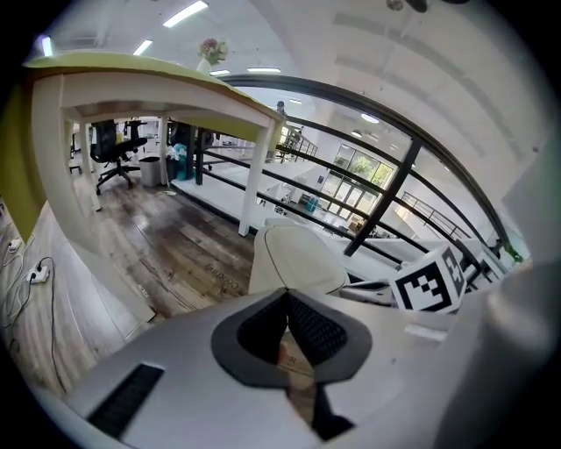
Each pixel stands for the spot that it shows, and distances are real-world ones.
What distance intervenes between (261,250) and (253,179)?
0.469 meters

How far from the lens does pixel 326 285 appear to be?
278 mm

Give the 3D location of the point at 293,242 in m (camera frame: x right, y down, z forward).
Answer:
(0.033, 0.052, 0.361)

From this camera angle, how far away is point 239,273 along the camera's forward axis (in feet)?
2.159

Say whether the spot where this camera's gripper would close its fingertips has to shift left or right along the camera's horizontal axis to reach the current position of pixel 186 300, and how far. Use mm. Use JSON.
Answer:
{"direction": "left", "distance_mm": 424}

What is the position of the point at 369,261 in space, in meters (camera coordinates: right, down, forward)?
(0.697, 0.302, 0.915)

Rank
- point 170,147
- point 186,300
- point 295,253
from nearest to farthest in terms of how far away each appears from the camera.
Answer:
point 295,253 → point 186,300 → point 170,147

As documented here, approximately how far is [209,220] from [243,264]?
0.447 meters

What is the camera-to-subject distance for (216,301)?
19.91 inches

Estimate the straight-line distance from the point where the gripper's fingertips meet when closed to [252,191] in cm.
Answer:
66.9

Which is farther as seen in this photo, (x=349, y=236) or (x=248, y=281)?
(x=349, y=236)

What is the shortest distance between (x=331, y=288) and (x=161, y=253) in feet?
2.728

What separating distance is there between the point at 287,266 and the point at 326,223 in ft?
2.114

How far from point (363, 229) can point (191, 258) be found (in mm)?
1026

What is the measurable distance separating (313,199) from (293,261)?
6776 millimetres

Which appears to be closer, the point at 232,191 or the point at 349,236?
the point at 349,236

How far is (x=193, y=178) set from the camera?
3.830ft

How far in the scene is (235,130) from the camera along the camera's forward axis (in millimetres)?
635

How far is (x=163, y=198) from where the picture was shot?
93.3cm

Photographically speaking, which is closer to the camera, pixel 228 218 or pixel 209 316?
pixel 209 316

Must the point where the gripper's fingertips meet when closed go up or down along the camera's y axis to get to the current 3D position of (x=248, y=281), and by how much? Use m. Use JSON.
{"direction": "down", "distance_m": 0.241}

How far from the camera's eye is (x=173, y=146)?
1033 mm

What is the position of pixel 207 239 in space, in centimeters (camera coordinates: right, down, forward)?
(-46.5, 10.2, 76.6)

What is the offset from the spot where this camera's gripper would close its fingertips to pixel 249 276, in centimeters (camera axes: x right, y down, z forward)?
(-17.6, 22.6, 54.8)

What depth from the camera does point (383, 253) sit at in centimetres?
79.2

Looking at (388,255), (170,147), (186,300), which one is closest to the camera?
(186,300)

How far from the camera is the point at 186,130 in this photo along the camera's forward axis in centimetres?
96.5
